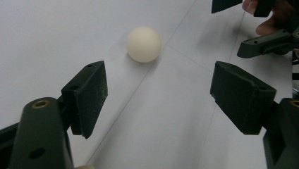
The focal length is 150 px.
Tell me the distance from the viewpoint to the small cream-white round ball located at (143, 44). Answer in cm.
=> 16.1cm
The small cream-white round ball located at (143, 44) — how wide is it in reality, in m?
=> 0.039m
